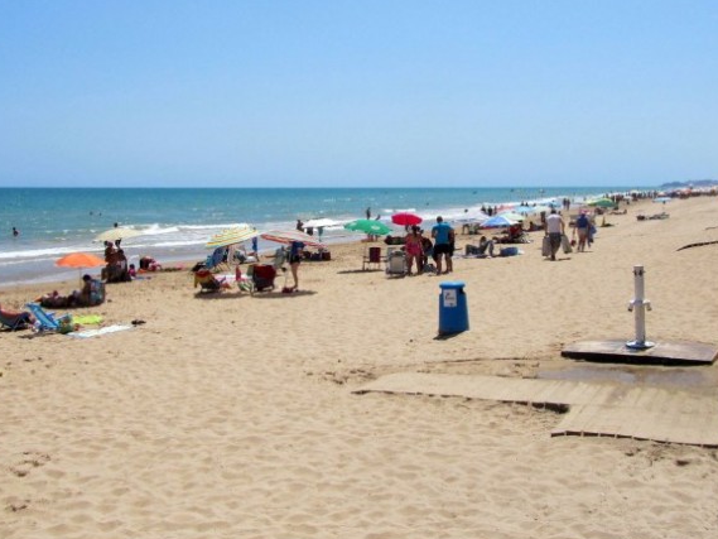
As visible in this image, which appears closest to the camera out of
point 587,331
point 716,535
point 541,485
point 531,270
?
point 716,535

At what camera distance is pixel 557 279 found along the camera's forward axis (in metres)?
15.2

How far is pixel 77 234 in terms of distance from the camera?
151 ft

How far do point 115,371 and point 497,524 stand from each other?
573cm

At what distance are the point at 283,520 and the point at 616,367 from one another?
4248 mm

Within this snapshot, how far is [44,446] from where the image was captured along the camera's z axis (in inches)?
244

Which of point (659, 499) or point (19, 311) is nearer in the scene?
point (659, 499)

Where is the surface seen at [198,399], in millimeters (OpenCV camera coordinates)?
(-1567, 1269, 7417)

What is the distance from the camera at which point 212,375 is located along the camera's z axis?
331 inches

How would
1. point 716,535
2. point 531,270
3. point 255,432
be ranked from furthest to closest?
point 531,270
point 255,432
point 716,535

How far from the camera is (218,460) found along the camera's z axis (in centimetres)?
569

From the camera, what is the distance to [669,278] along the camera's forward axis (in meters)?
13.7

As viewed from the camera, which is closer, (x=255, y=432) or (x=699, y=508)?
(x=699, y=508)

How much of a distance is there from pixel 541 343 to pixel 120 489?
5.39 metres

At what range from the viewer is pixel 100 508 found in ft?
16.1

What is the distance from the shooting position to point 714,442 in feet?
17.6

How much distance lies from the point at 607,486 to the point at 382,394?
9.02ft

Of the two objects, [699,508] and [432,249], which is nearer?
[699,508]

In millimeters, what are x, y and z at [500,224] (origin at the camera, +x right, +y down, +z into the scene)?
(4663, -1507, 25364)

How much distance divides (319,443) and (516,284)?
374 inches

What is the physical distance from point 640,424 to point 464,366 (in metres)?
2.49

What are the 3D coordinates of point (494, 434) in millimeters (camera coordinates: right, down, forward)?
(1025, 1258, 5891)

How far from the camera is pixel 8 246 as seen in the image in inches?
1449
